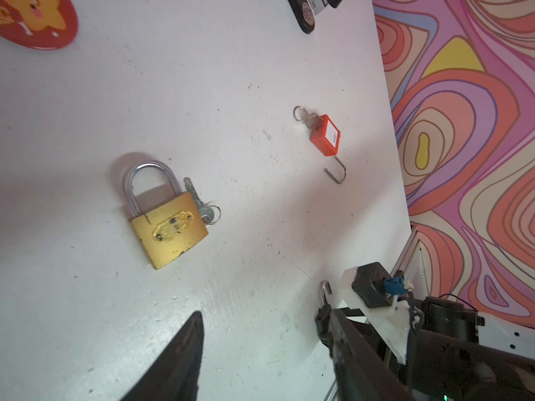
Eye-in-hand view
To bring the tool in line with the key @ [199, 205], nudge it left.
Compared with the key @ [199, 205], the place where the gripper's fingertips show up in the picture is lower.
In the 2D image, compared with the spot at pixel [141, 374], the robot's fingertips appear higher.
